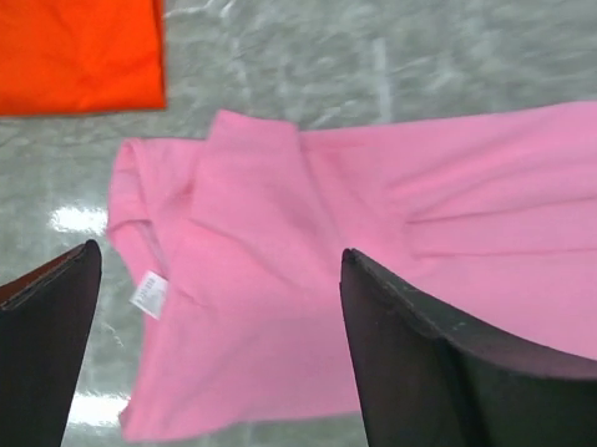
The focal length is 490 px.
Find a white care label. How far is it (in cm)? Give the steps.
Position in the image: (150, 293)
Edges: (143, 311), (161, 276)
Size in the image = sqrt((161 - 143)^2 + (311 - 276)^2) = 39 px
Actual size: about 3.1 cm
Distance from the camera = focal length * actual size / size in the image = 490 * 3.1 / 39 = 38.9 cm
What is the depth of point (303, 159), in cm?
41.8
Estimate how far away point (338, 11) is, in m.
0.44
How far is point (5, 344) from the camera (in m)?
0.09
